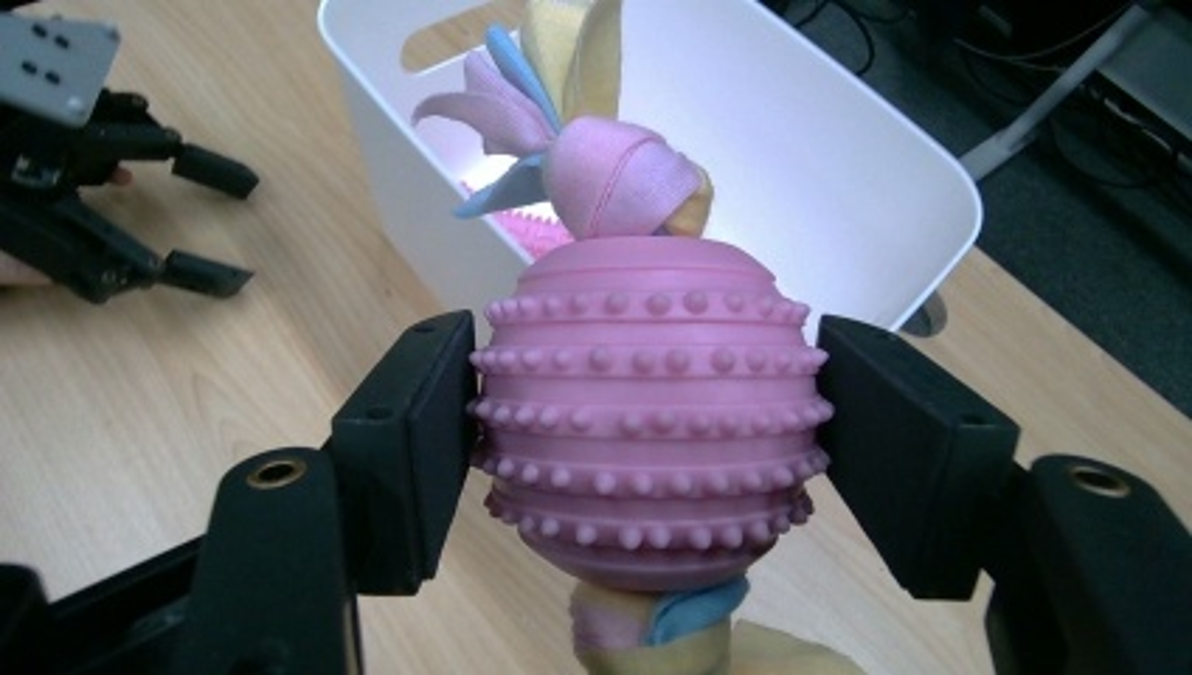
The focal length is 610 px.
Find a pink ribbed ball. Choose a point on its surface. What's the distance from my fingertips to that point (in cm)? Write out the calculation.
Where the fingertips would meet: pixel (643, 372), depth ~ 11.2 cm
Pink ribbed ball: pixel (650, 409), depth ~ 7.6 cm
Forward = object depth - fingertip depth = 7.6 - 11.2 = -3.6 cm
Right of the fingertips ~ -0.2 cm
Down from the fingertips ~ 0.2 cm
Straight-line distance = sqrt(forward**2 + right**2 + down**2) = sqrt((-3.6)**2 + (-0.2)**2 + 0.2**2) = 3.6 cm
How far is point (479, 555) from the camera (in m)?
0.298
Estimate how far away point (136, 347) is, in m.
0.322
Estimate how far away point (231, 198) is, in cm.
37.2
